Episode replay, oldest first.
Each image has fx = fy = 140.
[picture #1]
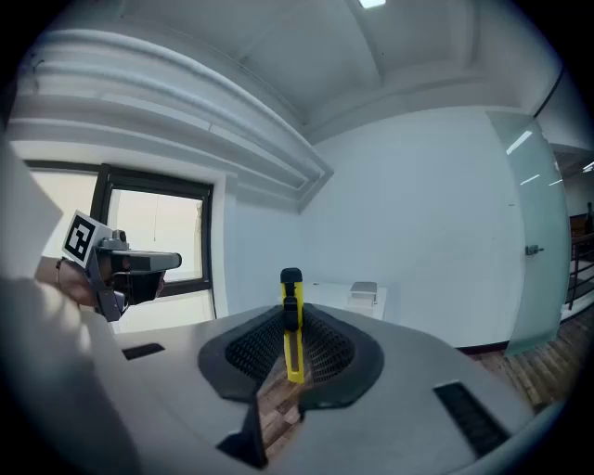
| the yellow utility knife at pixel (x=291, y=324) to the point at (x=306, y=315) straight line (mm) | 15 |
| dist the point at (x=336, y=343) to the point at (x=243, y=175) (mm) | 1391 |
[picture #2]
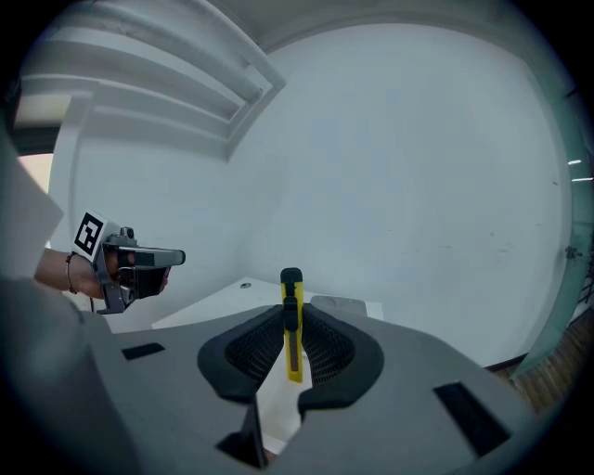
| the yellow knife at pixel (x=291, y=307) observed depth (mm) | 100 |
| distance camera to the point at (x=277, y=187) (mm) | 755 |
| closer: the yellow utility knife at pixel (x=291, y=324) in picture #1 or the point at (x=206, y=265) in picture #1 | yellow utility knife at pixel (x=291, y=324) in picture #1 |
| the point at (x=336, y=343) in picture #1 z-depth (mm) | 67 |
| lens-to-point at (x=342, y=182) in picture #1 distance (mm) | 1449 |
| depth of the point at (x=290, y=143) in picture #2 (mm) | 680 |
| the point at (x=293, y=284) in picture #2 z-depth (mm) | 106 |
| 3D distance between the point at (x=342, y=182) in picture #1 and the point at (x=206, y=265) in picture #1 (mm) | 1563 |
